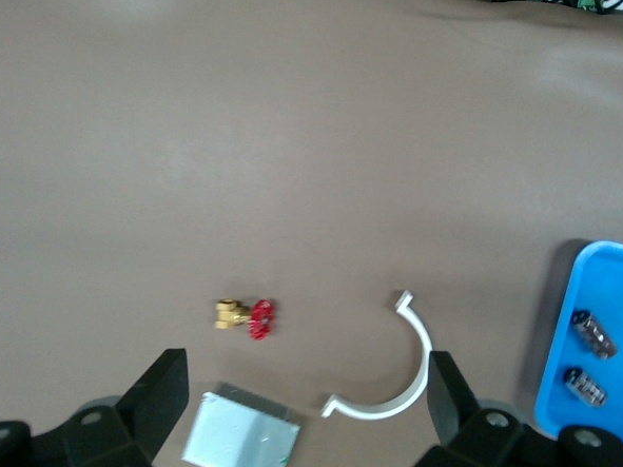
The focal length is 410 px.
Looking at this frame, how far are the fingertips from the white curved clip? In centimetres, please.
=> about 43.4 centimeters
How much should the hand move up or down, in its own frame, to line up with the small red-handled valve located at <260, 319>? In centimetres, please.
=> down 9.7 centimeters
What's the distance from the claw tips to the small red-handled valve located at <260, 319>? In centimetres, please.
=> about 36.7 centimeters
